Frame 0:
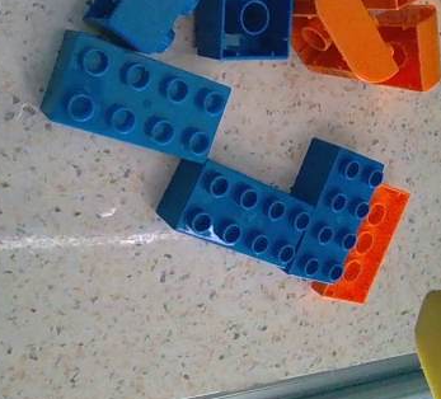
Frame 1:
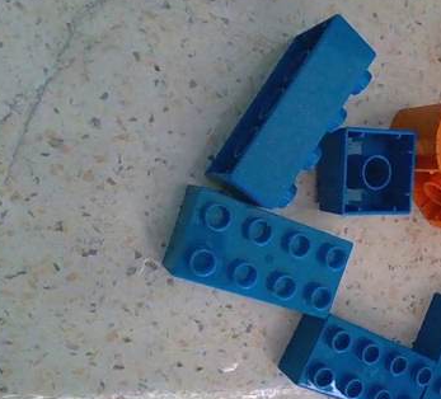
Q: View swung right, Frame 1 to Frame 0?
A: yes
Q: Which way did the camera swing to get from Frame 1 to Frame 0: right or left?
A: right
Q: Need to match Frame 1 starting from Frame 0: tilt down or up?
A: up
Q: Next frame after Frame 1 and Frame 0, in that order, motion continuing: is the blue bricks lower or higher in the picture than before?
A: higher
